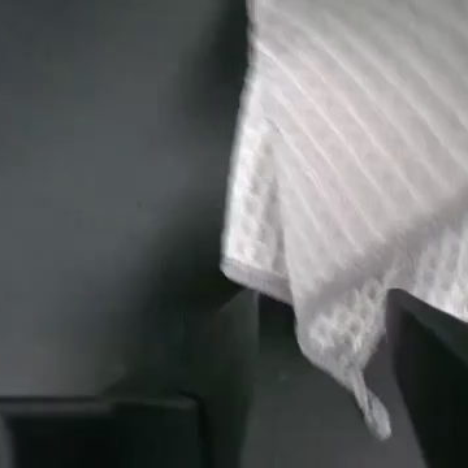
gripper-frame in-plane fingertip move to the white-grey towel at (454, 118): 4.7 cm right and 4.5 cm up.
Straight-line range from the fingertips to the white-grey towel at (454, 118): 8.3 cm.
